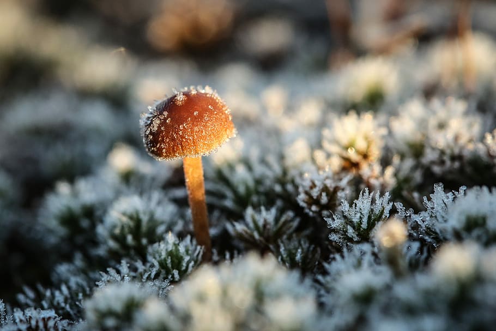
how far is the mushroom stem located at (198, 202) from the frosted plant located at (158, 265) in real life
Answer in mm.
approx. 13 mm
Camera-to-frosted plant located at (158, 265) range? Answer in mm.
approx. 93 mm
Depth reading at the mushroom stem located at (198, 202)? Answer in mm.
approx. 98 mm
What distance is there between point (297, 250) and the mushroom located at (189, 142)? Answer in mm.
approx. 27 mm
What distance is the mushroom located at (189, 142) from the camera at? Answer in mm.
approx. 89 mm
Give me the range from the camera to point (298, 254). Answer in mm.
approx. 92 mm
Please tell me the depth of point (297, 250) as seen from the camera. Answer in mm.
approx. 94 mm
